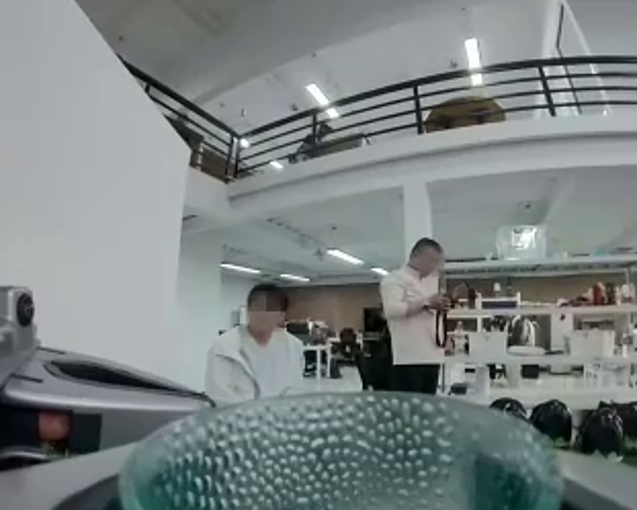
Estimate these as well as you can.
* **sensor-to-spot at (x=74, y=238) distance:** 1.09 metres.
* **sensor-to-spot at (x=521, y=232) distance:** 2.41 metres.
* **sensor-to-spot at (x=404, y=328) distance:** 1.82 metres.
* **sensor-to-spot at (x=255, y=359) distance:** 1.45 metres.
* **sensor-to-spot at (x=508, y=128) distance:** 2.40 metres.
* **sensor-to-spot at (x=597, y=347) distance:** 1.85 metres.
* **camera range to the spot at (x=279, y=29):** 4.18 metres.
